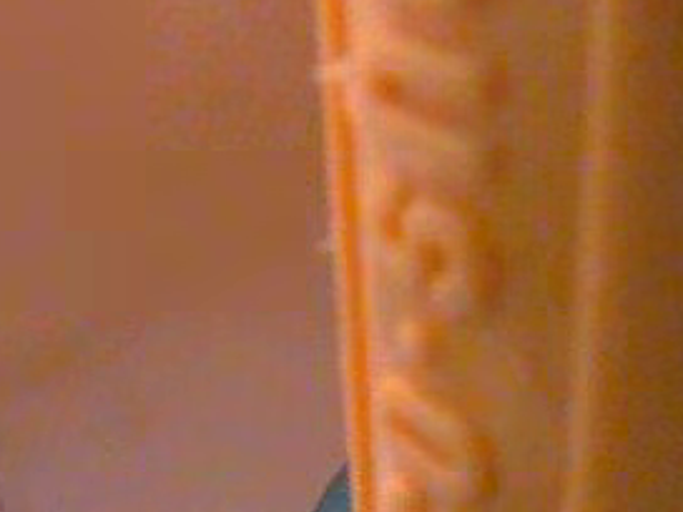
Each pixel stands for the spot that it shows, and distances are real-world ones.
The distance separating the point at (493, 395) and the point at (616, 204) is roughly 1.5 cm.
In camera coordinates, the point at (395, 503) has a depth of 6.8 cm.
From the point at (395, 503) to the point at (8, 395) it is 104.9 cm.
From where the picture was taken, the point at (495, 186) is about 5.5 cm away.
In this image, the depth of the point at (413, 427) is roughly 6.5 cm.
Of the pair the point at (8, 395) and the point at (616, 204), the one farther out is the point at (8, 395).
The actual distance between the point at (413, 427) and the point at (495, 186) is close to 1.8 cm.
The point at (493, 395) has a depth from the camera of 6.0 cm.
